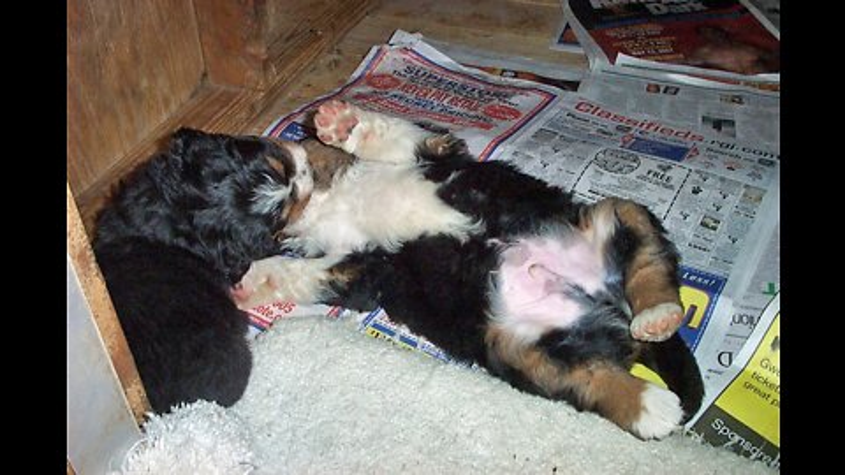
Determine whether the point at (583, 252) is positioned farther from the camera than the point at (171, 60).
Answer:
no
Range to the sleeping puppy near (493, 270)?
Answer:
96 cm
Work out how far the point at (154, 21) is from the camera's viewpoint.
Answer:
115 cm
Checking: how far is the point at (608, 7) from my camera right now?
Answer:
139 cm
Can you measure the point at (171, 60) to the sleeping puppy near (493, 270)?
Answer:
44 cm
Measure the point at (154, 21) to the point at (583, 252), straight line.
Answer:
49 cm
